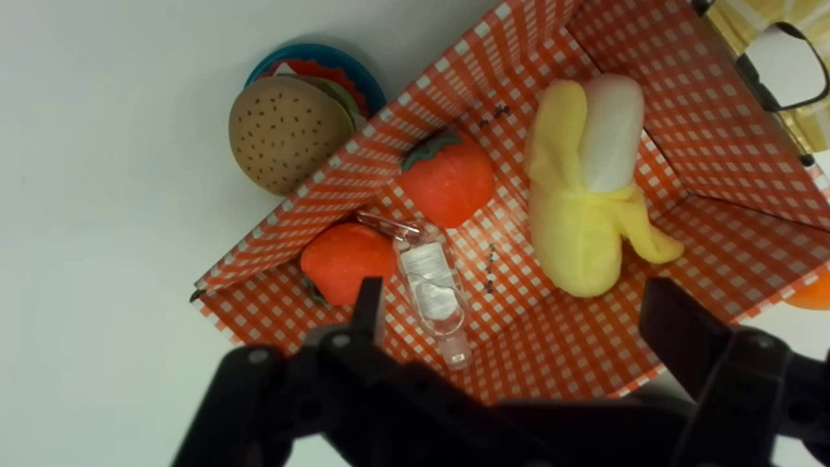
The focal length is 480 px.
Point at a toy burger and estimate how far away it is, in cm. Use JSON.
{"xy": [309, 99], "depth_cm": 24.3}
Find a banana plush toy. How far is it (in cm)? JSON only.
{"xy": [589, 211], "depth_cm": 24.2}
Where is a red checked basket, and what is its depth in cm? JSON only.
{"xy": [736, 196], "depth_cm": 25.0}
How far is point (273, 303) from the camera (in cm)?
27.6
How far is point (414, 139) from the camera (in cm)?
26.2
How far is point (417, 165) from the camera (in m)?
0.262
